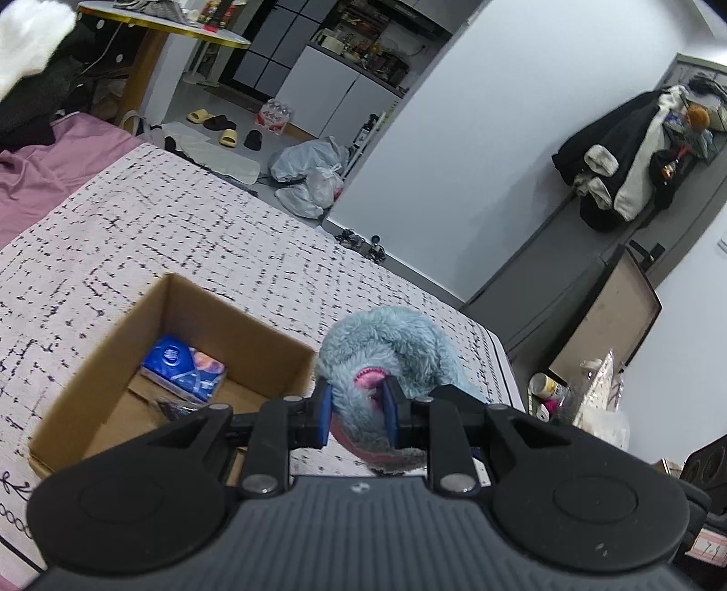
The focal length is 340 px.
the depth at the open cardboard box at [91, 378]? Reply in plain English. In this image, the depth of the open cardboard box at [91, 378] is roughly 6.9 in.
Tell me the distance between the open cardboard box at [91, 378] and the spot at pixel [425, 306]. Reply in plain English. The estimated distance from the spot at pixel [425, 306] to the open cardboard box at [91, 378] is 24.0 in.
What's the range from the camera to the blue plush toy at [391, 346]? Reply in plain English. From the viewpoint of this photo, the blue plush toy at [391, 346] is 6.2 in away.
